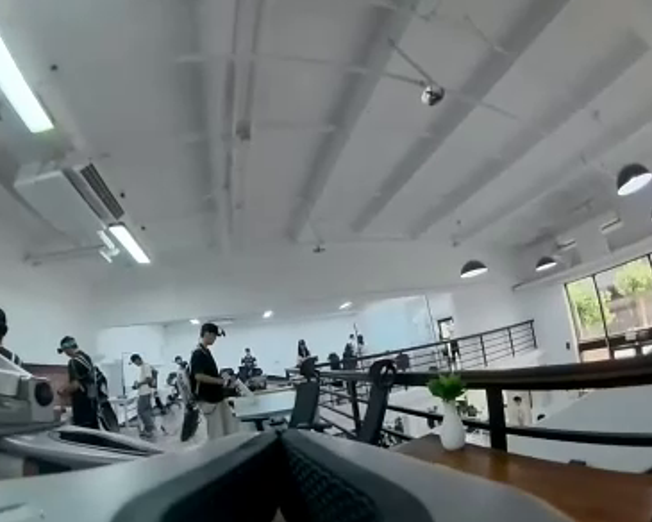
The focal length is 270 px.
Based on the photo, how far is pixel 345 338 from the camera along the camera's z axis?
581.5 centimetres

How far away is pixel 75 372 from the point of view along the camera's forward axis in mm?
2187

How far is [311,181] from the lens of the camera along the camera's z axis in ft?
14.15

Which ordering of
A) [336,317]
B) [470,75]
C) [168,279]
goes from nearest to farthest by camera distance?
[470,75]
[168,279]
[336,317]

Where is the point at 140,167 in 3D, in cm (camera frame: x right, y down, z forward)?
(-220.7, -122.6, 280.6)

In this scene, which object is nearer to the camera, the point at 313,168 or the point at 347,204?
the point at 313,168

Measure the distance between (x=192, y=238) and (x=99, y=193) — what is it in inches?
107.25

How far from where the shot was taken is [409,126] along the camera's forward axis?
3.62m

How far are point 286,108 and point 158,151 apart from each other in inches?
60.86

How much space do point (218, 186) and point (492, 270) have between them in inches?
262.99

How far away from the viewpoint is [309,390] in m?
2.10

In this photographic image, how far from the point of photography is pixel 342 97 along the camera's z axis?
2.94 meters

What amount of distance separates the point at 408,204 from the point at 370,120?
2467mm

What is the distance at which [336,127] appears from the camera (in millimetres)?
3316

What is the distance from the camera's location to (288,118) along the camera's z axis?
9.961 ft

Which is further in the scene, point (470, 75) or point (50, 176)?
point (470, 75)

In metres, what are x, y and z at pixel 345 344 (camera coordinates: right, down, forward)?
(0.460, 1.814, 5.792)

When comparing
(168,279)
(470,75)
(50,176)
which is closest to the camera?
(50,176)

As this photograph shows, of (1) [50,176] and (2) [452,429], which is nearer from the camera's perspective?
(2) [452,429]

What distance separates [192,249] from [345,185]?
10.667ft

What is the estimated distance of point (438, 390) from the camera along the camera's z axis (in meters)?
1.05

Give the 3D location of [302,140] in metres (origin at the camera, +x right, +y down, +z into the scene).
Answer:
(-0.270, -1.575, 3.442)

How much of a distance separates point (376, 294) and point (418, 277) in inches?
45.71
